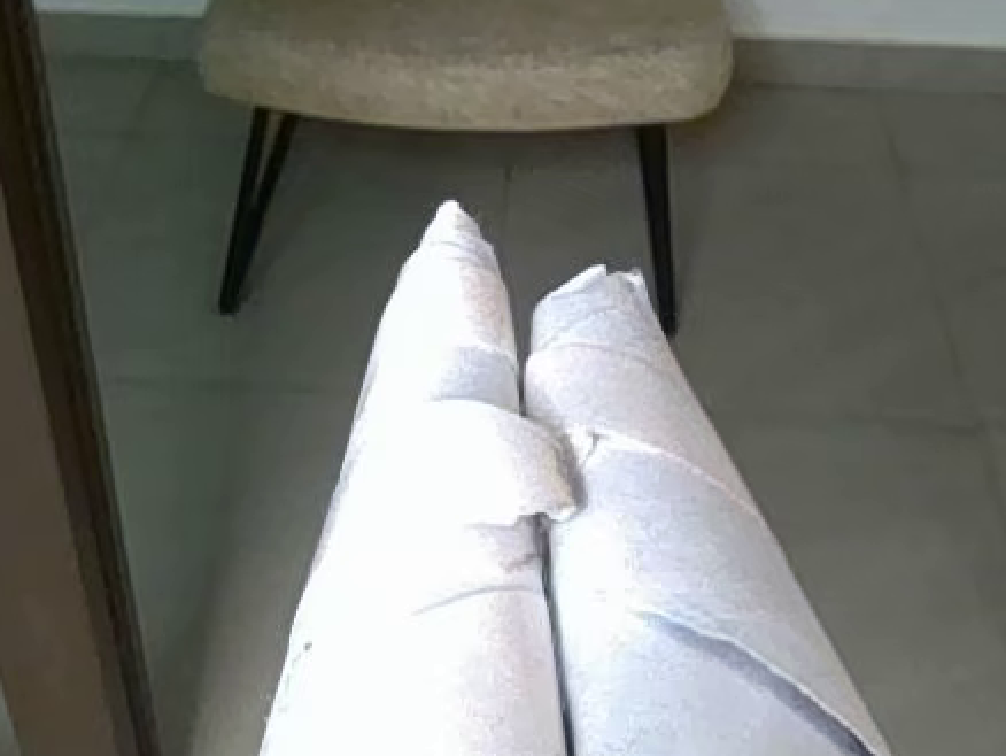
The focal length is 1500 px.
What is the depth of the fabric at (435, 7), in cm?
181.1
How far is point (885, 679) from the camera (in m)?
1.55
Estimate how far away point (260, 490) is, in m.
1.75
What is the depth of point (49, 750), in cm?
122.3
